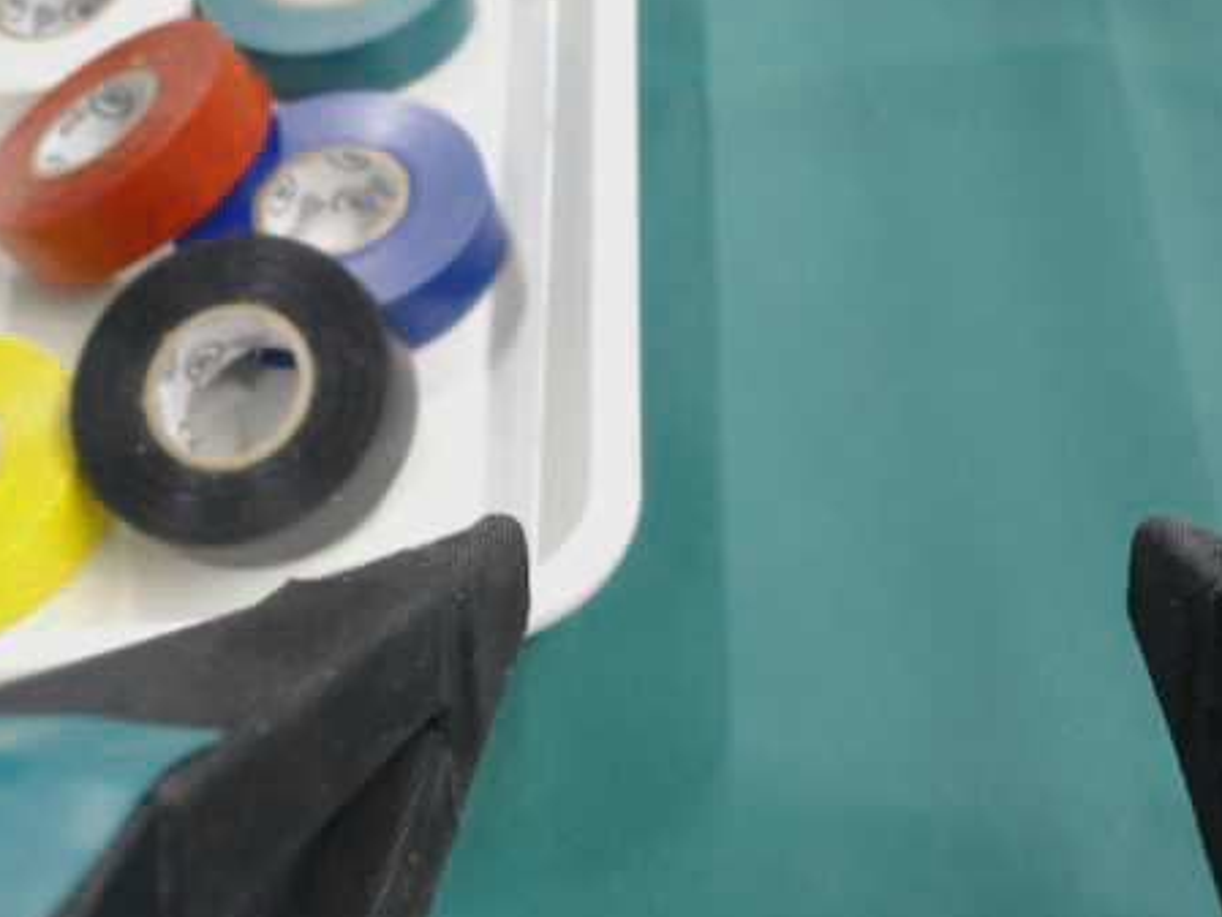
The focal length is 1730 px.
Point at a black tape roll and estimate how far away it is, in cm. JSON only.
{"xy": [216, 474], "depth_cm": 35.9}
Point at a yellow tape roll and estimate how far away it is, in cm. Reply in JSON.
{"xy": [17, 521], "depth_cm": 36.2}
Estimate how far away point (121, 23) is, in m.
0.454
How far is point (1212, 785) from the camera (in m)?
0.142
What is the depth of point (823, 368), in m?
0.398
